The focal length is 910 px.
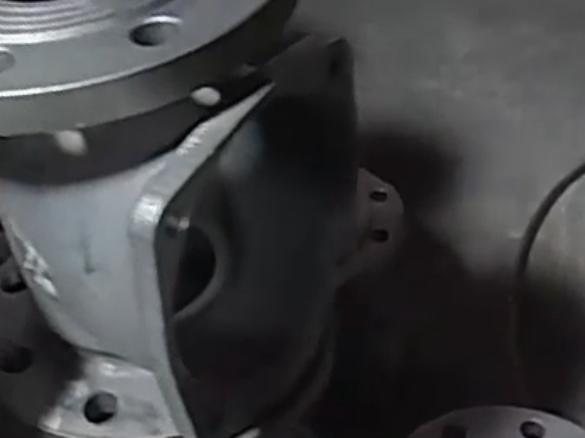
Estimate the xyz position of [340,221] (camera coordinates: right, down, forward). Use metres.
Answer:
(0.024, 0.001, 0.465)

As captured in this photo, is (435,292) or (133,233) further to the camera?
(435,292)

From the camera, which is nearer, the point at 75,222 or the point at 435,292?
the point at 75,222

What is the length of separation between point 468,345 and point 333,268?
600 mm

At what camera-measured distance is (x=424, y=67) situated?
1.44 metres

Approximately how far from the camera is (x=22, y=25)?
0.34m

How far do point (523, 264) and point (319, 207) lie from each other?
2.481ft

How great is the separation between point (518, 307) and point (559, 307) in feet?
0.18

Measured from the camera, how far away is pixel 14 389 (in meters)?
0.46

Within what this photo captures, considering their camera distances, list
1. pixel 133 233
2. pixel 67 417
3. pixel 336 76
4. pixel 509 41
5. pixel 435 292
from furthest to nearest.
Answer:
pixel 509 41 > pixel 435 292 > pixel 67 417 > pixel 336 76 > pixel 133 233

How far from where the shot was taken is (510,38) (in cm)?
149.6

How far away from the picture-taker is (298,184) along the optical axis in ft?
1.45

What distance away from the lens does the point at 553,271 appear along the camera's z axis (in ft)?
3.78

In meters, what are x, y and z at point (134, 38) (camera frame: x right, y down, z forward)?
(-0.058, -0.067, 0.332)

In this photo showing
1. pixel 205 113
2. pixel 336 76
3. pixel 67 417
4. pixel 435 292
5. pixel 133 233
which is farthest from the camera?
pixel 435 292

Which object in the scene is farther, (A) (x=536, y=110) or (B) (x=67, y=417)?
(A) (x=536, y=110)

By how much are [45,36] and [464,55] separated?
1.21 meters

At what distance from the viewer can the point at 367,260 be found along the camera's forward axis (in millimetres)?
893

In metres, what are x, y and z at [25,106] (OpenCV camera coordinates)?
(-0.094, -0.039, 0.314)

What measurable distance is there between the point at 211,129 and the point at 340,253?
6.09 inches

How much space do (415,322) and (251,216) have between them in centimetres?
61.0

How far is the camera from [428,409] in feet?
3.34

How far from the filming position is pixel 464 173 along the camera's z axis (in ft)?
4.48
